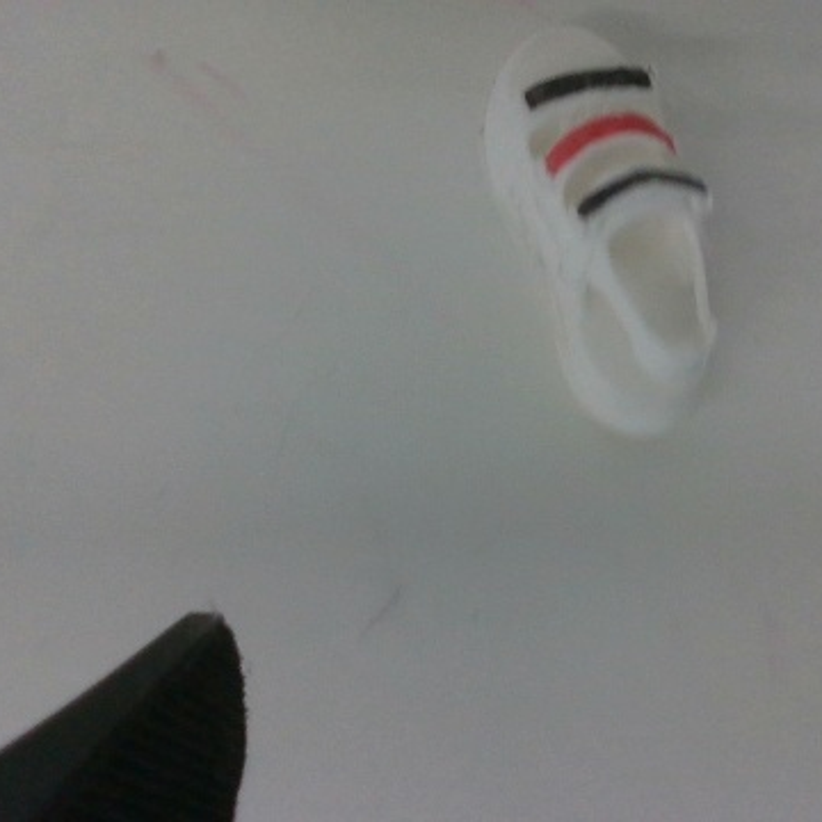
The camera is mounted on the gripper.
Question: Find the left/right offset of the red strap at x=615, y=124 relative to the tips of the gripper. [m] Reply in plain English.
Answer: Maybe 0.027 m to the right.

Question: How far forward of the tool tip is the red strap at x=615, y=124, along the tool axis? [m] Reply in plain English.
Answer: 0.208 m ahead.

Question: Relative to the claw's center line in the wrist camera, how far up or down is the red strap at x=615, y=124? [m] Reply in plain English.
Answer: Looks like 0.048 m up.

